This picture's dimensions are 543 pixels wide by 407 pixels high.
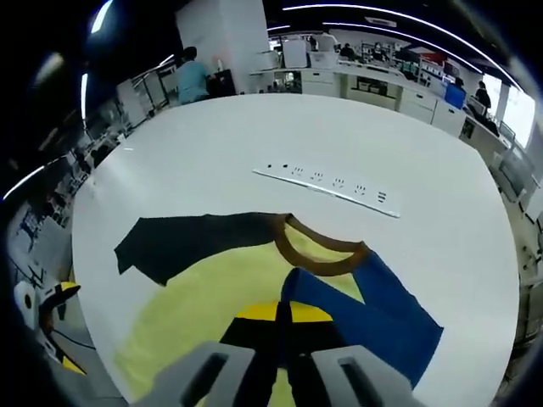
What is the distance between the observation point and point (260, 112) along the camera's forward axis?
0.600 metres

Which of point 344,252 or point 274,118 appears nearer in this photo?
point 344,252

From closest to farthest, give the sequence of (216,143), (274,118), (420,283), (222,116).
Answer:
(420,283)
(216,143)
(274,118)
(222,116)

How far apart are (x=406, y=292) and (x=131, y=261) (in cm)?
47.9

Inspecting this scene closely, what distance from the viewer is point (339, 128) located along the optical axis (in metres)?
0.457

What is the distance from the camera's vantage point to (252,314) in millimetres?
89

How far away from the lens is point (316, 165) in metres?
0.356

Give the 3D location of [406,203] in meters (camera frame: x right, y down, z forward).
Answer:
(0.235, -0.028, 0.273)

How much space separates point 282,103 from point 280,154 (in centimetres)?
42.7

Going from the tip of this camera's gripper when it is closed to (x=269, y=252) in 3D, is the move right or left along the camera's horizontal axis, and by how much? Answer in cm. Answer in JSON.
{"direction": "left", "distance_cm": 2.7}

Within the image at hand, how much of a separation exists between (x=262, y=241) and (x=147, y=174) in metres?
0.494

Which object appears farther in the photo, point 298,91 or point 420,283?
point 298,91

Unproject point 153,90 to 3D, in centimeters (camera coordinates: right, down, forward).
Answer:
(-401.4, -406.2, 347.6)

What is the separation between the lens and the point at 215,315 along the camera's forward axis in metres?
0.197

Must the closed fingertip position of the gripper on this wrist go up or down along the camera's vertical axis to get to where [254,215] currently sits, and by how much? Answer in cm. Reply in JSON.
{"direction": "up", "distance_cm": 5.9}

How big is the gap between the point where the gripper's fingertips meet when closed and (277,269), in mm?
105

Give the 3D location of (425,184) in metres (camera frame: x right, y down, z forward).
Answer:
(0.320, -0.075, 0.295)

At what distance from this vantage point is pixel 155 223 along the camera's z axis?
31.4 cm

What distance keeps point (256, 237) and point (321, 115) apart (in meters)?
0.490

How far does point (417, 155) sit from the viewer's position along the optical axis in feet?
1.173

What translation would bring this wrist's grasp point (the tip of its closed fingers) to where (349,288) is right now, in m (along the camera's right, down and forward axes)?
(0.075, 0.034, 0.074)

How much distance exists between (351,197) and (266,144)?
0.261 metres

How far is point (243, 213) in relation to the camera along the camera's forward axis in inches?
11.61

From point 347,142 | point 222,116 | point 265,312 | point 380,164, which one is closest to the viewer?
point 265,312

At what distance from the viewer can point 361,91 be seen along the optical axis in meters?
3.170

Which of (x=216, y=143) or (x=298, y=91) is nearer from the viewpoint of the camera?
(x=216, y=143)

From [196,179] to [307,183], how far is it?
257 millimetres
